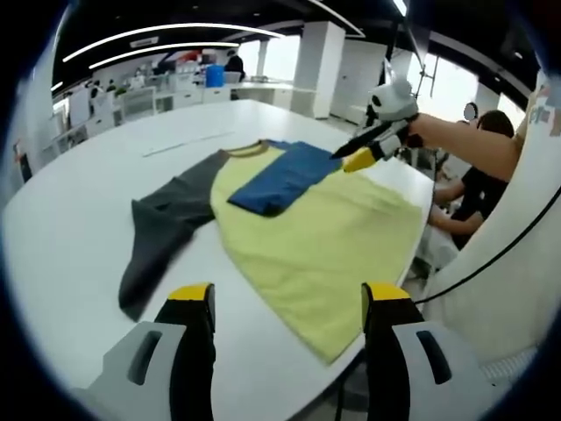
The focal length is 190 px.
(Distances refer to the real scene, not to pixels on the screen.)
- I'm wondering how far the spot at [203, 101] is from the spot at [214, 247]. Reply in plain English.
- That's roughly 95.0 inches.
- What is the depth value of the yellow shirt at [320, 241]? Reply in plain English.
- That's 9.6 inches.
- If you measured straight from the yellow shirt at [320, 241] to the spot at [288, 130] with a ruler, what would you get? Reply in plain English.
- roughly 19.2 inches
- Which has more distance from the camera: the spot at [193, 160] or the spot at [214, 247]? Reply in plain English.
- The spot at [193, 160] is further away.
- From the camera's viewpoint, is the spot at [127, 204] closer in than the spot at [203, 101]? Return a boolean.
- true
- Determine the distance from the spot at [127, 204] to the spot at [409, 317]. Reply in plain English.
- Looks like 15.3 inches.
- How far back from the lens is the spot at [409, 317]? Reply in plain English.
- Looks like 2.5 inches.
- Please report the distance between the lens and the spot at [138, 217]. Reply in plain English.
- Somewhere near 8.2 inches.
